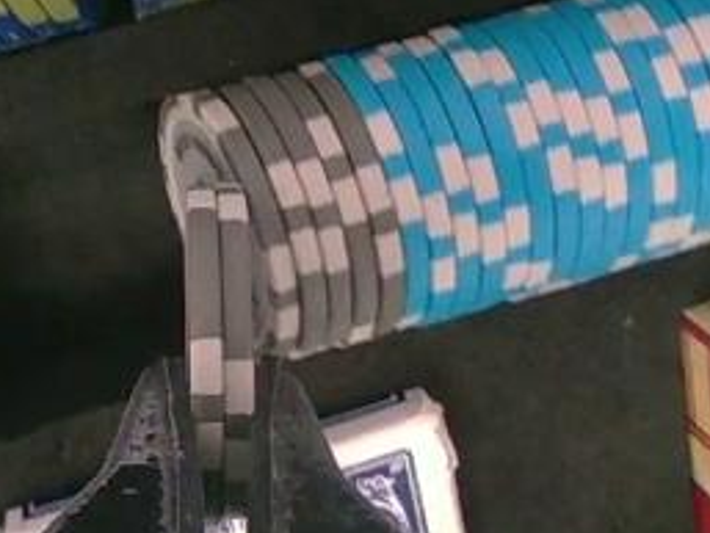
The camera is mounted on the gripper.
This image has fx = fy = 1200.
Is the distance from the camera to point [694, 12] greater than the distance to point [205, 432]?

yes

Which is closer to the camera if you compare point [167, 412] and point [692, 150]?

point [167, 412]

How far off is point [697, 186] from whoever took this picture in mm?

approx. 159 millimetres

